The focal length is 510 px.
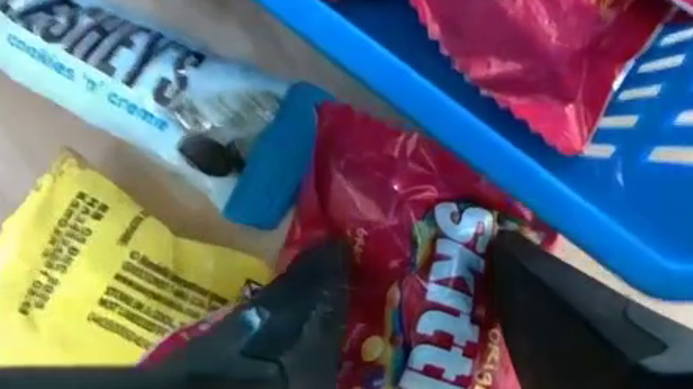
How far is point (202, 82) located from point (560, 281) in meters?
0.075

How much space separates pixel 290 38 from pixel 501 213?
6.0 cm

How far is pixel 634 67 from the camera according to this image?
92 millimetres

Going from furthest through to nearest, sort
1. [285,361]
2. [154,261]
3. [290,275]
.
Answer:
[154,261]
[290,275]
[285,361]

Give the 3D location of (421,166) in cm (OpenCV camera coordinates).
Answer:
(1.4, -0.5, 9.5)

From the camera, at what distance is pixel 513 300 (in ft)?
0.301

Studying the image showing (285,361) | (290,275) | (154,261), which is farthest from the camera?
(154,261)

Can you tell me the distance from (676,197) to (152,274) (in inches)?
3.75

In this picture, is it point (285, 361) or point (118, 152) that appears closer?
point (285, 361)

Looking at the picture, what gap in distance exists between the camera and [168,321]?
0.354ft

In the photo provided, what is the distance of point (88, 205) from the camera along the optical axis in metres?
0.107

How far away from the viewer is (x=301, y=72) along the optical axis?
0.372ft

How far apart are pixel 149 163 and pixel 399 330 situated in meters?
0.067

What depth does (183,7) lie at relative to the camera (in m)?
0.116

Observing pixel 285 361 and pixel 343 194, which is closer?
pixel 285 361

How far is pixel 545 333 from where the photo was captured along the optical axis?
3.15 inches

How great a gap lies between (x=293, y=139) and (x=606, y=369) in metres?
0.068

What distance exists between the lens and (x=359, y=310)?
9.9 centimetres

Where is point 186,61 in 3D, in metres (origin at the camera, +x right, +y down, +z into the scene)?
(-0.031, -0.026, 0.102)

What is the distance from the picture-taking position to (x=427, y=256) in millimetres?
95

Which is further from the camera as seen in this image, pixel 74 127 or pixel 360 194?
pixel 74 127

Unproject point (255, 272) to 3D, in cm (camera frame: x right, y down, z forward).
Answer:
(-2.0, 1.7, 11.4)
